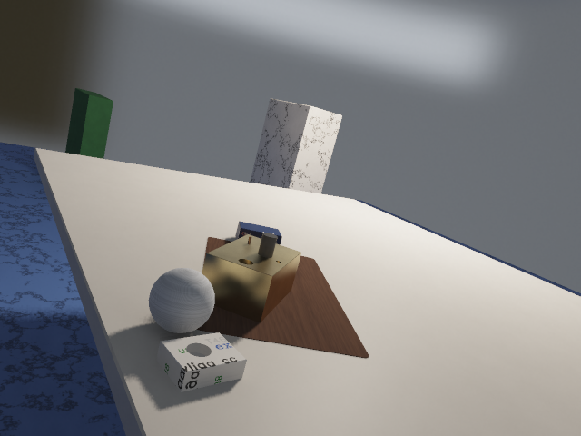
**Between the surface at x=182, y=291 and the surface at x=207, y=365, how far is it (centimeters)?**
8

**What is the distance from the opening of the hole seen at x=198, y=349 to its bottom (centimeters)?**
1

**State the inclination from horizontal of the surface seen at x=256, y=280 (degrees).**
90

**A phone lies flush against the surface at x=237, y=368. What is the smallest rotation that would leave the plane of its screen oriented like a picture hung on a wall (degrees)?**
0

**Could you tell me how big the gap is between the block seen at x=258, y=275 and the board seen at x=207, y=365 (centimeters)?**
9

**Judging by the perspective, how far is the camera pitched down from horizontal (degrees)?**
12

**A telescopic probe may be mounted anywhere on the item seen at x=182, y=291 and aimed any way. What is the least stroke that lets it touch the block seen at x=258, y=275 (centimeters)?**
5

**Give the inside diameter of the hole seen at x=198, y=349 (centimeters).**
2

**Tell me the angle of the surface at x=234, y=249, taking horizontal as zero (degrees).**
0

